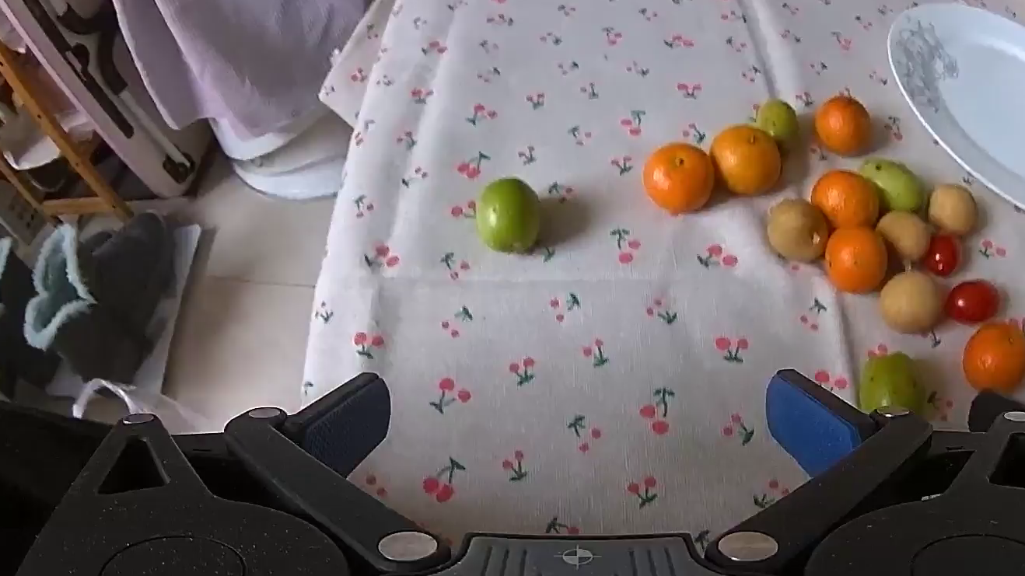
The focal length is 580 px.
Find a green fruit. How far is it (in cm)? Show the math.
Position in the image: (507, 210)
Endpoints: (507, 178), (507, 251)
Size in pixels = 251 − 178 = 73 px
True size ≈ 3.2 cm
Distance = focal length × true size ÷ size in pixels = 580 × 3.2 ÷ 73 = 25.4 cm
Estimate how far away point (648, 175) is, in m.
0.267
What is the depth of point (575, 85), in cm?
32.7
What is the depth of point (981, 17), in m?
0.343
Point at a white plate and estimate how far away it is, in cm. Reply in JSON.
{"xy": [1004, 101], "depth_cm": 30.6}
